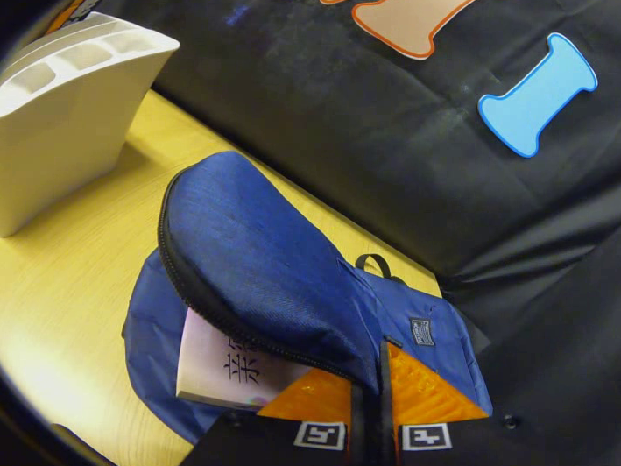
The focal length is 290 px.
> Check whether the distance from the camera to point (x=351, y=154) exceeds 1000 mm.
no
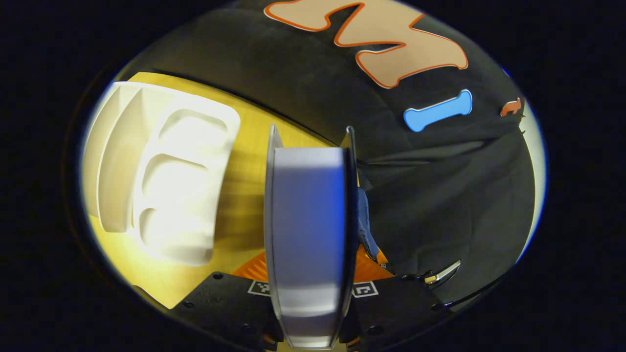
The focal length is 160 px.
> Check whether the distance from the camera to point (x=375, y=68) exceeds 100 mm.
yes
